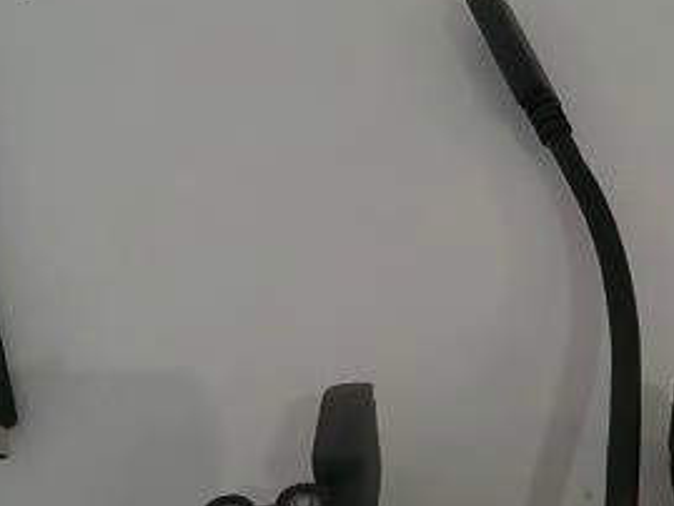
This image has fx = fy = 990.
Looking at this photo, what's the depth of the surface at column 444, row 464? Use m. 0.169
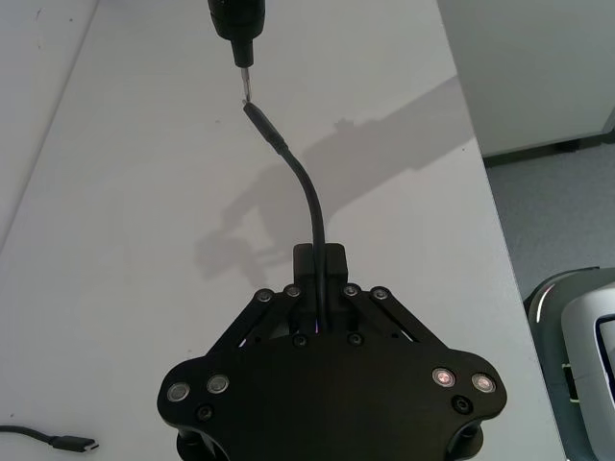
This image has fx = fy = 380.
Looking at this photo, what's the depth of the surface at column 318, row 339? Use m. 0.124
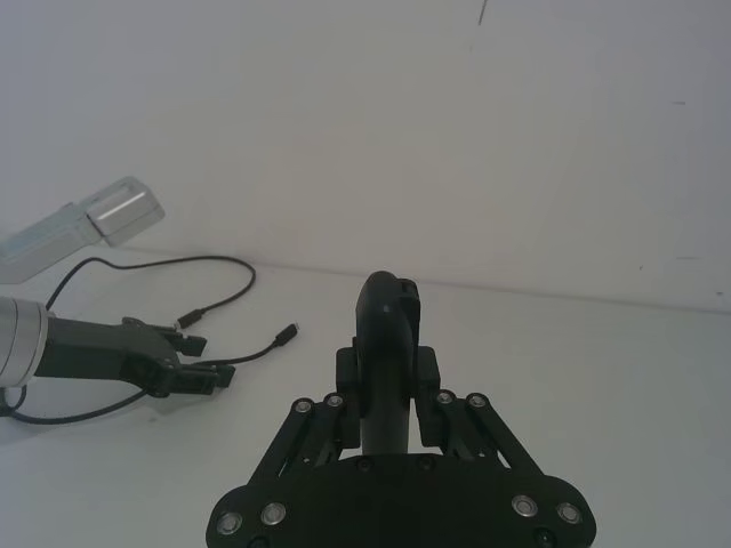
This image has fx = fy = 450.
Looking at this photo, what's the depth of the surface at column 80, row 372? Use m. 0.334
